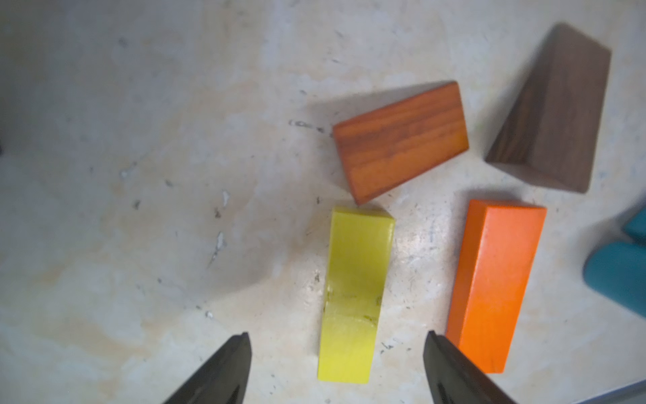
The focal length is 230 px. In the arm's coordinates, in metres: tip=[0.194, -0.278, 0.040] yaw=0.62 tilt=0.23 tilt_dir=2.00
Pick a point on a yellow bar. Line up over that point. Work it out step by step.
Yellow bar: at (355, 293)
Spot straight below the gripper: (330, 324)
Offset right in the image: about 0.012 m
Offset up in the image: about 0.015 m
Image right, in the arm's axes = (cos(yaw), sin(yaw)) = (cos(0.62), sin(0.62)) = (0.814, 0.581)
Image up, in the arm's axes = (-sin(yaw), cos(yaw)) = (-0.581, 0.814)
Move = offset right * image right + offset up * image up = 0.012 * (0.814, 0.581) + 0.015 * (-0.581, 0.814) = (0.001, 0.019) m
New position = tip + move = (0.194, -0.278) + (0.001, 0.019) = (0.195, -0.259) m
Distance to move = sqrt(0.001^2 + 0.019^2) = 0.019 m
Lined up to begin with (within 0.02 m)? 0.019 < 0.02, so yes
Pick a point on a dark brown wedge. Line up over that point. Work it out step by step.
Dark brown wedge: at (559, 111)
Spot straight below the gripper: (330, 324)
Offset right in the image: about 0.093 m
Offset up in the image: about 0.087 m
Image right, in the arm's axes = (cos(yaw), sin(yaw)) = (cos(0.62), sin(0.62)) = (0.814, 0.581)
Image up, in the arm's axes = (-sin(yaw), cos(yaw)) = (-0.581, 0.814)
Move = offset right * image right + offset up * image up = 0.093 * (0.814, 0.581) + 0.087 * (-0.581, 0.814) = (0.025, 0.125) m
New position = tip + move = (0.194, -0.278) + (0.025, 0.125) = (0.219, -0.153) m
Distance to move = sqrt(0.025^2 + 0.125^2) = 0.127 m
Lined up to begin with (within 0.02 m)? 0.127 >= 0.02, so no
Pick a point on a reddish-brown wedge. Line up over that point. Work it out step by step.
Reddish-brown wedge: at (399, 141)
Spot straight below the gripper: (330, 324)
Offset right in the image: about 0.027 m
Offset up in the image: about 0.076 m
Image right, in the arm's axes = (cos(yaw), sin(yaw)) = (cos(0.62), sin(0.62)) = (0.814, 0.581)
Image up, in the arm's axes = (-sin(yaw), cos(yaw)) = (-0.581, 0.814)
Move = offset right * image right + offset up * image up = 0.027 * (0.814, 0.581) + 0.076 * (-0.581, 0.814) = (-0.022, 0.078) m
New position = tip + move = (0.194, -0.278) + (-0.022, 0.078) = (0.172, -0.200) m
Distance to move = sqrt((-0.022)^2 + 0.078^2) = 0.081 m
Lined up to begin with (within 0.02 m)? 0.081 >= 0.02, so no
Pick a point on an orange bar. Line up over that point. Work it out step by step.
Orange bar: at (496, 283)
Spot straight below the gripper: (330, 324)
Offset right in the image: about 0.080 m
Offset up in the image: about 0.015 m
Image right, in the arm's axes = (cos(yaw), sin(yaw)) = (cos(0.62), sin(0.62)) = (0.814, 0.581)
Image up, in the arm's axes = (-sin(yaw), cos(yaw)) = (-0.581, 0.814)
Move = offset right * image right + offset up * image up = 0.080 * (0.814, 0.581) + 0.015 * (-0.581, 0.814) = (0.056, 0.059) m
New position = tip + move = (0.194, -0.278) + (0.056, 0.059) = (0.250, -0.219) m
Distance to move = sqrt(0.056^2 + 0.059^2) = 0.081 m
Lined up to begin with (within 0.02 m)? 0.081 >= 0.02, so no
